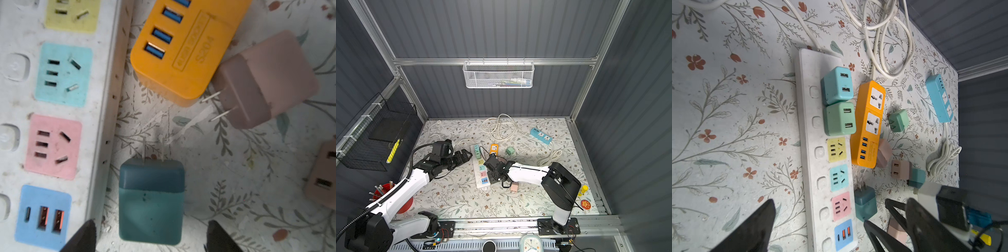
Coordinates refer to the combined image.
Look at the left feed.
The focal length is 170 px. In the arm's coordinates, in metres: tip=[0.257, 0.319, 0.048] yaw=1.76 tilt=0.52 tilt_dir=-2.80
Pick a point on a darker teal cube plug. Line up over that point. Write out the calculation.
Darker teal cube plug: pixel (151, 202)
Spot straight below the gripper: (155, 221)
Offset right in the image ≈ -0.003 m
Offset up in the image ≈ 0.011 m
Image right, in the arm's axes = (cos(yaw), sin(yaw)) = (cos(1.76), sin(1.76)) = (-0.188, 0.982)
Image up, in the arm's axes = (-sin(yaw), cos(yaw)) = (-0.982, -0.188)
Move = offset right × image right + offset up × image up = -0.003 × (-0.188, 0.982) + 0.011 × (-0.982, -0.188) = (-0.010, -0.005) m
New position = tip + move = (0.257, 0.319) + (-0.010, -0.005) = (0.247, 0.314) m
Distance to move = √((-0.010)² + (-0.005)²) = 0.011 m
Lined up before moving (within 0.02 m)? 0.011 < 0.02, so yes
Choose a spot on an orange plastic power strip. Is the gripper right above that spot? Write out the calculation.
Orange plastic power strip: pixel (180, 47)
Spot straight below the gripper: (155, 221)
Offset right in the image ≈ 0.014 m
Offset up in the image ≈ 0.096 m
Image right, in the arm's axes = (cos(yaw), sin(yaw)) = (cos(1.76), sin(1.76)) = (-0.188, 0.982)
Image up, in the arm's axes = (-sin(yaw), cos(yaw)) = (-0.982, -0.188)
Move = offset right × image right + offset up × image up = 0.014 × (-0.188, 0.982) + 0.096 × (-0.982, -0.188) = (-0.097, -0.004) m
New position = tip + move = (0.257, 0.319) + (-0.097, -0.004) = (0.160, 0.315) m
Distance to move = √((-0.097)² + (-0.004)²) = 0.097 m
Lined up (within 0.02 m)? 0.097 ≥ 0.02, so no
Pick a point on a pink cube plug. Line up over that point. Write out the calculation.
Pink cube plug: pixel (266, 78)
Spot straight below the gripper: (155, 221)
Offset right in the image ≈ 0.064 m
Offset up in the image ≈ 0.079 m
Image right, in the arm's axes = (cos(yaw), sin(yaw)) = (cos(1.76), sin(1.76)) = (-0.188, 0.982)
Image up, in the arm's axes = (-sin(yaw), cos(yaw)) = (-0.982, -0.188)
Move = offset right × image right + offset up × image up = 0.064 × (-0.188, 0.982) + 0.079 × (-0.982, -0.188) = (-0.090, 0.048) m
New position = tip + move = (0.257, 0.319) + (-0.090, 0.048) = (0.167, 0.367) m
Distance to move = √((-0.090)² + 0.048²) = 0.102 m
Lined up before moving (within 0.02 m)? 0.102 ≥ 0.02, so no
